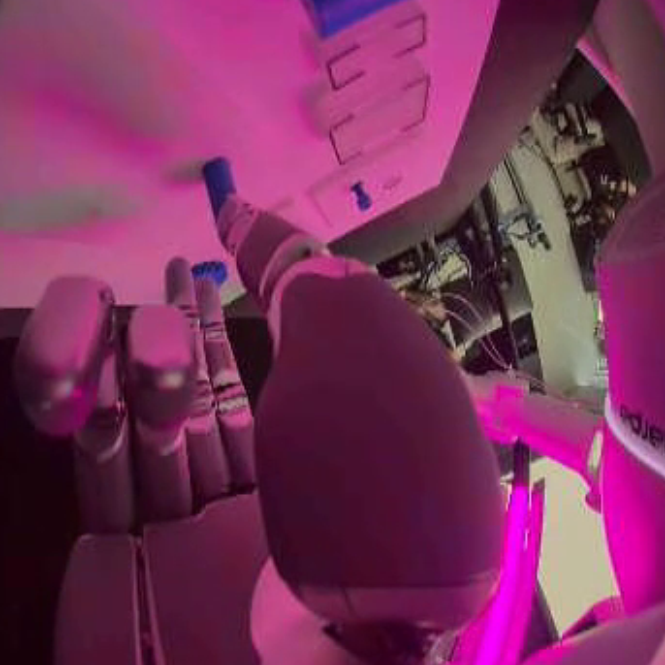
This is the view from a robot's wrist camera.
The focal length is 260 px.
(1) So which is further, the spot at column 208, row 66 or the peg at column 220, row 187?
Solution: The peg at column 220, row 187
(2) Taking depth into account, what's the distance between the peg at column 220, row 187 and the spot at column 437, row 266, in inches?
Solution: ~55.6 in
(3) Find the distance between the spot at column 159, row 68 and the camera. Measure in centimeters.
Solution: ~6.9 cm
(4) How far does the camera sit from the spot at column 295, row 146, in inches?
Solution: ~6.3 in
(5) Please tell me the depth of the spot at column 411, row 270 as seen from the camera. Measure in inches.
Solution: ~61.5 in
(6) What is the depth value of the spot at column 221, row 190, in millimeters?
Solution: ~120 mm
